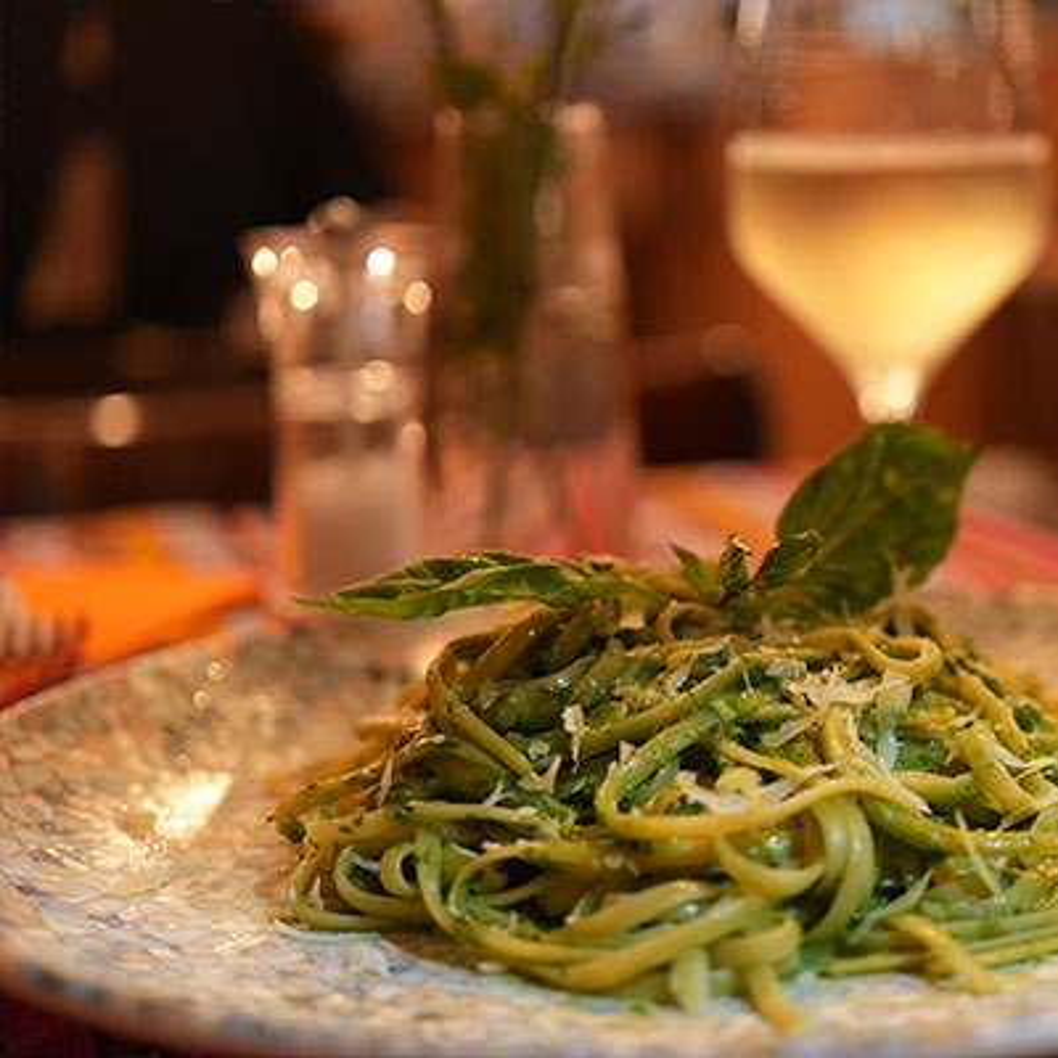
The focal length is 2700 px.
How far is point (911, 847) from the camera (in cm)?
46.3
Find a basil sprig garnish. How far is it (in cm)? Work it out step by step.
Location: (792, 577)
Edges: (310, 604), (956, 509)
Size in pixels = √((956 - 310)² + (604 - 509)²) = 653 px
Real size ≈ 13.1 cm
Distance = focal length × real size / size in pixels = 2700 × 13.1 / 653 = 54.2 cm
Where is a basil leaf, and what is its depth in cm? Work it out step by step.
Location: (477, 585)
Edges: (300, 601), (649, 588)
Size in pixels = √((649 - 300)² + (601 - 588)²) = 349 px
Real size ≈ 6.1 cm
Distance = focal length × real size / size in pixels = 2700 × 6.1 / 349 = 47.2 cm
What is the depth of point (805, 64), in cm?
71.4
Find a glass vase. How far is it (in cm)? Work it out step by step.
Location: (527, 342)
Edges: (527, 130), (532, 548)
Size in pixels = √((532 - 527)² + (548 - 130)²) = 418 px
Real size ≈ 10.9 cm
Distance = focal length × real size / size in pixels = 2700 × 10.9 / 418 = 70.4 cm
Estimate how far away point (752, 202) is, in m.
0.742
